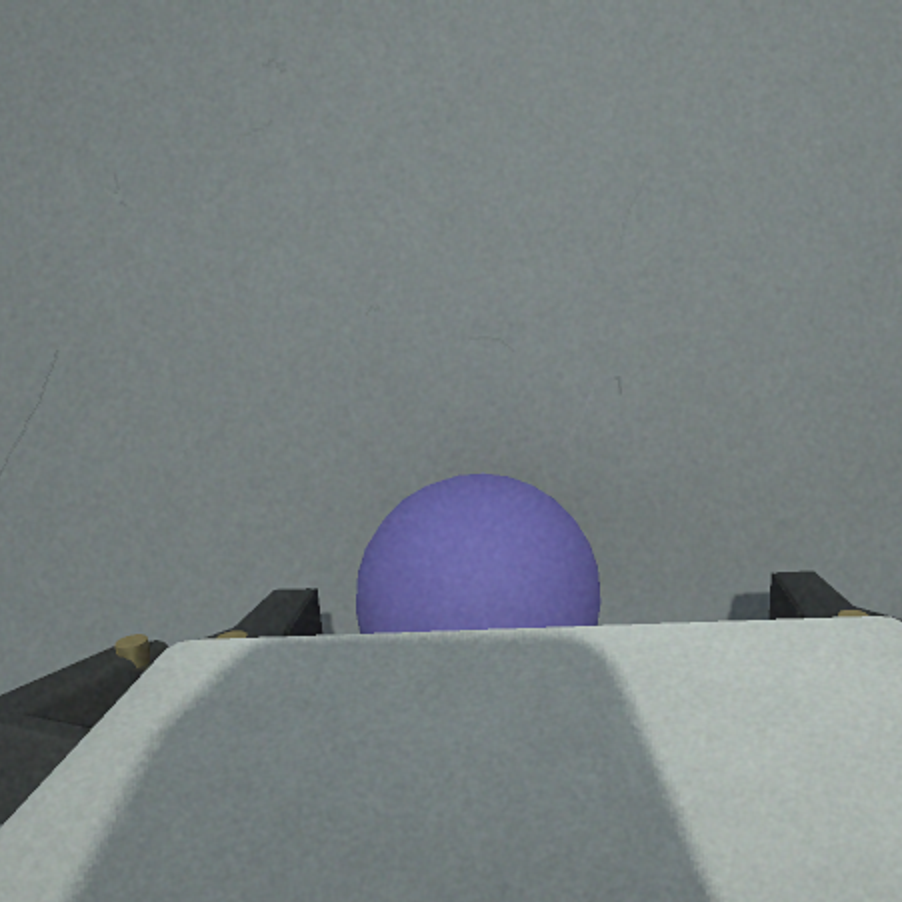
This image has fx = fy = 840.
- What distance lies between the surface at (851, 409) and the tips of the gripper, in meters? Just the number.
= 0.07
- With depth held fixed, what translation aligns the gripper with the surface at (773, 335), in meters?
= right: 0.04 / up: 0.05
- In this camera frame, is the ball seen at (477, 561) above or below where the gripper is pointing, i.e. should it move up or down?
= up
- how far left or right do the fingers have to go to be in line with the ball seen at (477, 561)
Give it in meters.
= left: 0.01
